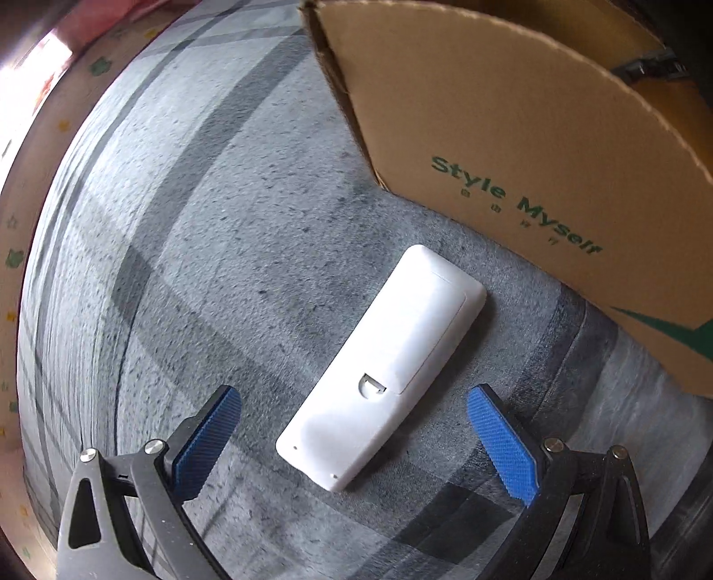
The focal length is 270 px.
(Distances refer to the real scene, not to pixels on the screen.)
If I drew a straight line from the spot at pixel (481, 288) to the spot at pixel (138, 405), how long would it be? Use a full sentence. The distance separating the spot at pixel (481, 288) and the spot at pixel (138, 405) is roughly 259 mm.
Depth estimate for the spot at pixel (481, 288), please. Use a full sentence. The estimated depth of the spot at pixel (481, 288) from the camera is 118 mm.
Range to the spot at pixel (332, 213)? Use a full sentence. The scene depth at the spot at pixel (332, 213) is 144 mm.
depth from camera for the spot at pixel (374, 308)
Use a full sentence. The estimated depth of the spot at pixel (374, 308) from the camera is 126 mm.
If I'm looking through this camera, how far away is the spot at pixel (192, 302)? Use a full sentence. The depth of the spot at pixel (192, 302) is 159 mm.
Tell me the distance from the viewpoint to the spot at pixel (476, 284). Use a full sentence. The spot at pixel (476, 284) appears at a camera distance of 118 mm.
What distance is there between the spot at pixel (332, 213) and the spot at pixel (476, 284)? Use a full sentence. The spot at pixel (476, 284) lies at a distance from the spot at pixel (332, 213) of about 84 mm.
